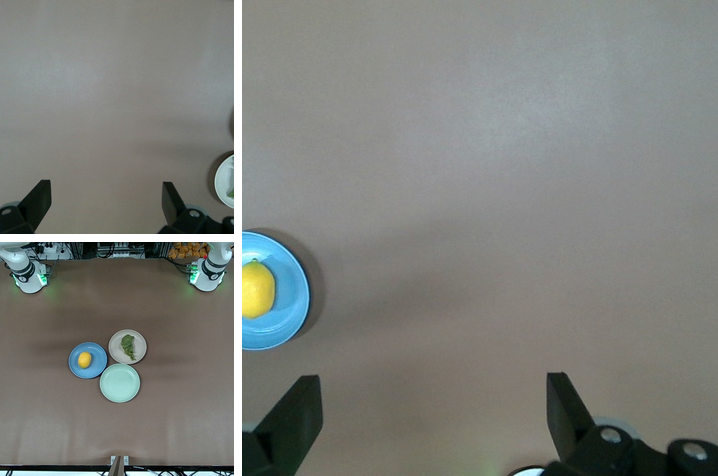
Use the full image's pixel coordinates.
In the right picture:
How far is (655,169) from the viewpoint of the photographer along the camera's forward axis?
59.3cm

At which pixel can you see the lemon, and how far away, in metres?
[253, 287], 0.549 metres

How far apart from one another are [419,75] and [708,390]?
2.293 feet

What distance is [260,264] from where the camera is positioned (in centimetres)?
57.6

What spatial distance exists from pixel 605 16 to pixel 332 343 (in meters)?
0.656

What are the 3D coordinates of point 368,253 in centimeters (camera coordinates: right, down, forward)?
(-17.9, 2.5, 60.5)

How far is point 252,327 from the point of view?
611 mm

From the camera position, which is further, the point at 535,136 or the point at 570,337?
the point at 570,337

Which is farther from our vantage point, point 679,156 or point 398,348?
point 398,348

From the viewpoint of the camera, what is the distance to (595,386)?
661 millimetres

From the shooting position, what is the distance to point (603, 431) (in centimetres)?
10.8

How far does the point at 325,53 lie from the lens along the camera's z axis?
545mm

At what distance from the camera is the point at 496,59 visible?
555 mm

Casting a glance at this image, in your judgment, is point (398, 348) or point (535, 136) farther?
point (398, 348)

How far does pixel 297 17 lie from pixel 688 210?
25.56 inches

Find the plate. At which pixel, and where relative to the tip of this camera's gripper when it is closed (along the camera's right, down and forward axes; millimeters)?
[291, 315], offset (-288, 66, 443)

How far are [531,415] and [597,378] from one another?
13.2cm

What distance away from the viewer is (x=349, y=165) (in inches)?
22.75

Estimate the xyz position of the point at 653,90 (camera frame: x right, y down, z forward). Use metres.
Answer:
(0.252, -0.215, 0.570)
